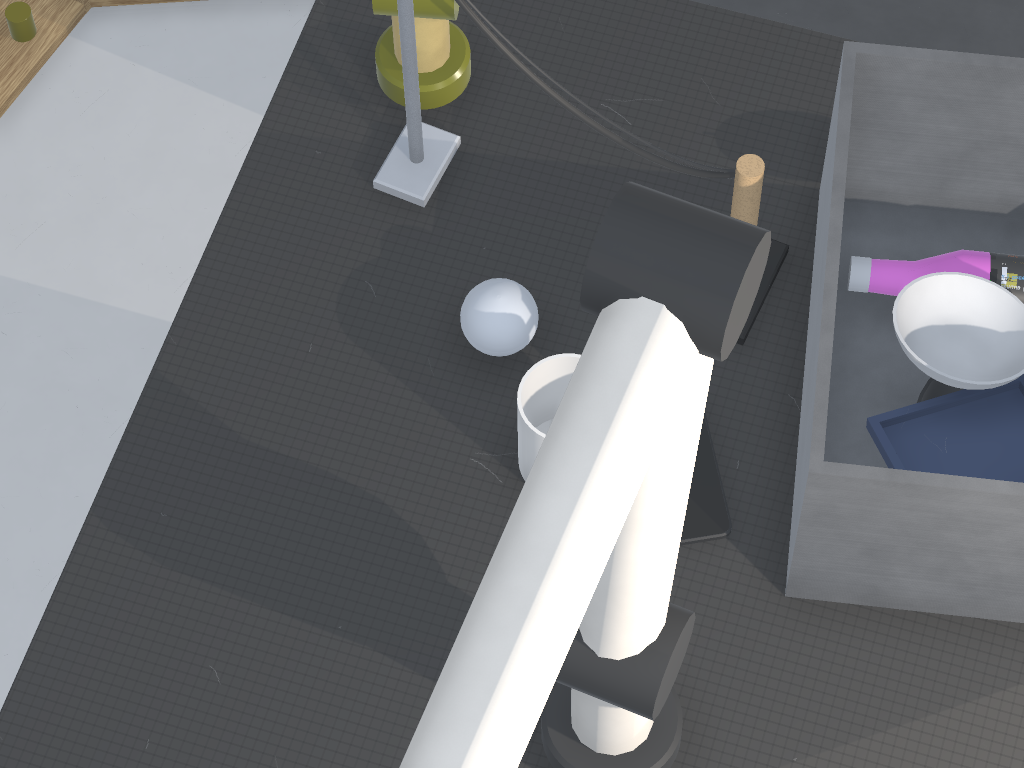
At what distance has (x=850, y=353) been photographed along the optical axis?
224.7 cm

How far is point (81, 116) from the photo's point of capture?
11.270 feet

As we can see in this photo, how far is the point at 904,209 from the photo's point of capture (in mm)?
2318

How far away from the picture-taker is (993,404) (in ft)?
7.093

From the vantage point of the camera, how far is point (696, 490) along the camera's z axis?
2178 mm

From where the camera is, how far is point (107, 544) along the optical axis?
85.37 inches

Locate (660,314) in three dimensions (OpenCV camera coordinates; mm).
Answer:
(88, -41, 1561)

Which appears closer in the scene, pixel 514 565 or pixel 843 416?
pixel 514 565

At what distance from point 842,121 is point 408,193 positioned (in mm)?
420

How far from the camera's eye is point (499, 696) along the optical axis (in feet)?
5.034

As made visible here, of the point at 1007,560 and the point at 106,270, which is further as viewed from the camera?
the point at 106,270

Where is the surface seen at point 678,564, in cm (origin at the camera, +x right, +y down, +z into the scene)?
(13.7, 14.8, 215.4)

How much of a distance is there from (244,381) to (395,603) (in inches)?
9.77

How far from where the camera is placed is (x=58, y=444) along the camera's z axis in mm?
3196

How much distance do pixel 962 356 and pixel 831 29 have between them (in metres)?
0.757

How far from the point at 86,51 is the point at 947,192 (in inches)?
61.00

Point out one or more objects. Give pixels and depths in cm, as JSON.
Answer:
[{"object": "bowl", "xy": [961, 329], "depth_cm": 219.6}]

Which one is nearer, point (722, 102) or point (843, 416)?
point (843, 416)
